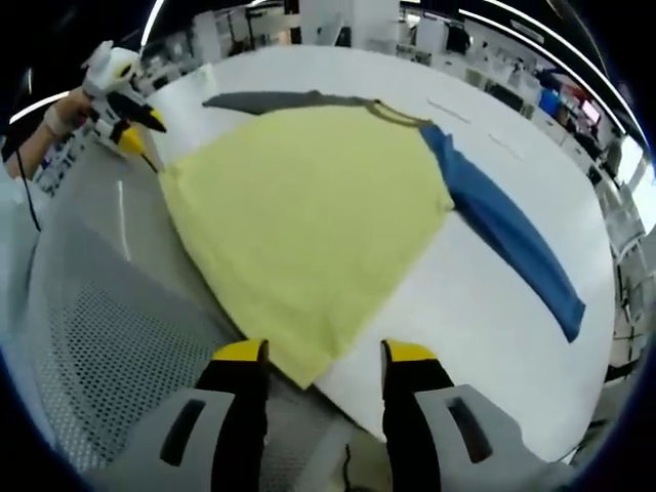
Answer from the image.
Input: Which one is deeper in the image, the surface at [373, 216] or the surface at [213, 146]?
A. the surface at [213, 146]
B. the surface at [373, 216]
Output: A.
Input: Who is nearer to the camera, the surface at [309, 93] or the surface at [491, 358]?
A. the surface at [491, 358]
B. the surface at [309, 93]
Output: A.
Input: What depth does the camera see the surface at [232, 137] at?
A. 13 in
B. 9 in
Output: A.
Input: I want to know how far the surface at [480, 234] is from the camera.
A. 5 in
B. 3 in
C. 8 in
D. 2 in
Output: C.
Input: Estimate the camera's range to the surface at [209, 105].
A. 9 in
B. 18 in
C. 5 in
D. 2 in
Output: B.
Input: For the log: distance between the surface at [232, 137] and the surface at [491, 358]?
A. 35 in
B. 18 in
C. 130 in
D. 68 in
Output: B.
